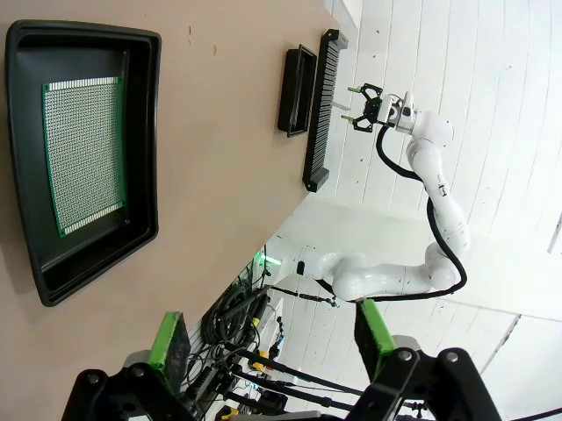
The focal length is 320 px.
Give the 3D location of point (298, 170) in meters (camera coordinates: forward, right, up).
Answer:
(0.848, 0.048, 0.119)

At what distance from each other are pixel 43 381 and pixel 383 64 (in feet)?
6.923

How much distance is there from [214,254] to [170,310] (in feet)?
0.402

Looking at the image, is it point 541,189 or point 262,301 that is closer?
point 262,301

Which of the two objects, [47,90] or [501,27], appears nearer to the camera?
[47,90]

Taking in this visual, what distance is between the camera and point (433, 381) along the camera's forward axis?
0.290 ft

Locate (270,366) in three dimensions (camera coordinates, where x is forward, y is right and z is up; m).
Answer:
(0.865, -0.027, -0.446)

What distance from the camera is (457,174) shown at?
1.827 metres

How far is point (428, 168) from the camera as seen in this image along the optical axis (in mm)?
832

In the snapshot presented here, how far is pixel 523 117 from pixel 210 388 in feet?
7.395

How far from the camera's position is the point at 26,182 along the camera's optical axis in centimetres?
16.7

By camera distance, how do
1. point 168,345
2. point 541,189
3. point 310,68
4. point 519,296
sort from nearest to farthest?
point 168,345 → point 310,68 → point 541,189 → point 519,296

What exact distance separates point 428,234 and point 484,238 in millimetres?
410

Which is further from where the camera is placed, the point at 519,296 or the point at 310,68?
the point at 519,296

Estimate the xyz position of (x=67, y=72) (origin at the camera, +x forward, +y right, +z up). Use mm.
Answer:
(174, -152, 102)

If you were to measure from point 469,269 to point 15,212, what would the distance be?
7.664 feet

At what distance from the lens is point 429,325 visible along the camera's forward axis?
2.130m

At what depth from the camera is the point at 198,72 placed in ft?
1.085

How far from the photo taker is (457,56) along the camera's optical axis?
161.2cm

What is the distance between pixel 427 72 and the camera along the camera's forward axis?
1707 mm

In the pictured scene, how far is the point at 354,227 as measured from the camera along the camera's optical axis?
7.022 ft

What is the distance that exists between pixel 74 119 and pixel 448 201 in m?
0.921

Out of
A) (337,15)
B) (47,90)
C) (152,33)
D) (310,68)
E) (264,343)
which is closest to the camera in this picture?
(47,90)
